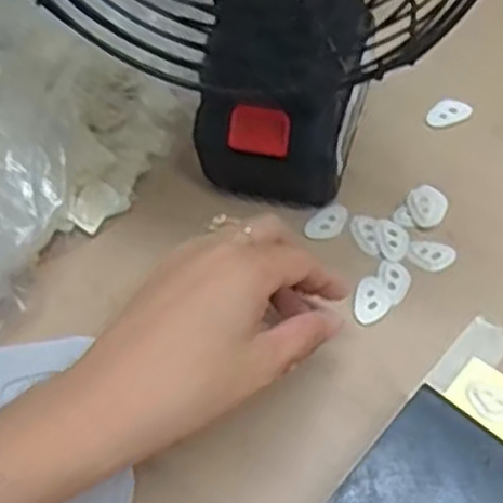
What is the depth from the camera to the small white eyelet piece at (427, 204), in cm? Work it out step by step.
Edge pixels: (426, 184), (426, 229)
Physical size parallel to the image plane ≈ 2.5 cm
Size in the image = 229 − 184 = 45 px
Focal length ≈ 800 px
Depth = focal length × physical size / size in the image = 800 × 2.5 / 45 = 44.4 cm
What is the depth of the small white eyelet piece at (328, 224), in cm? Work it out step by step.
Edge pixels: (306, 237), (347, 210)
Physical size parallel to the image plane ≈ 2.7 cm
Size in the image = √((347 − 306)² + (237 − 210)²) = 49 px
Depth = focal length × physical size / size in the image = 800 × 2.7 / 49 = 44.1 cm
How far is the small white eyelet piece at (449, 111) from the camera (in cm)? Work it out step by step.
Edge pixels: (425, 121), (471, 106)
Physical size parallel to the image plane ≈ 2.8 cm
Size in the image = √((471 − 425)² + (121 − 106)²) = 48 px
Depth = focal length × physical size / size in the image = 800 × 2.8 / 48 = 46.7 cm
